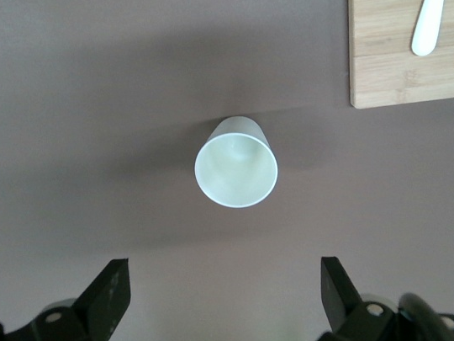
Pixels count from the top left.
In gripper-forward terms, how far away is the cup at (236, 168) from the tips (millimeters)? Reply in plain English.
In the gripper's forward direction, the gap from the tips to the cup at (236, 168) measures 198 mm.
